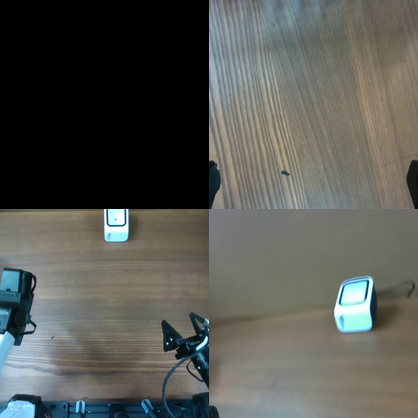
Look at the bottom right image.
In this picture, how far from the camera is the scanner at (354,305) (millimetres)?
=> I'd estimate 528 millimetres.
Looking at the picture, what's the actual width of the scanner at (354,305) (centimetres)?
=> I'd say 9.7 centimetres.
